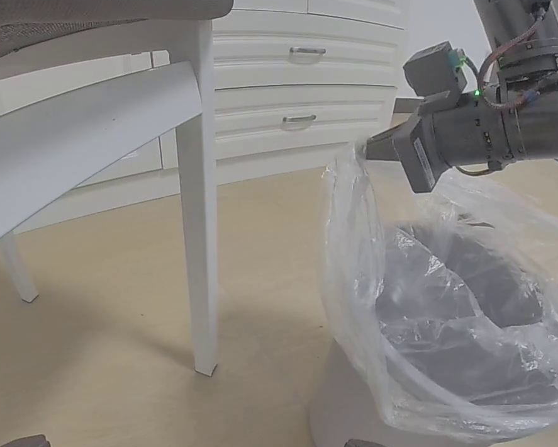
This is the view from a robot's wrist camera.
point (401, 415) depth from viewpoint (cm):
18
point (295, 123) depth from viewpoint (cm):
94
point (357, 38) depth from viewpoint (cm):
90
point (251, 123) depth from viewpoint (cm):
86
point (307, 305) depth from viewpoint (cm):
56
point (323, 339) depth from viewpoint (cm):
50
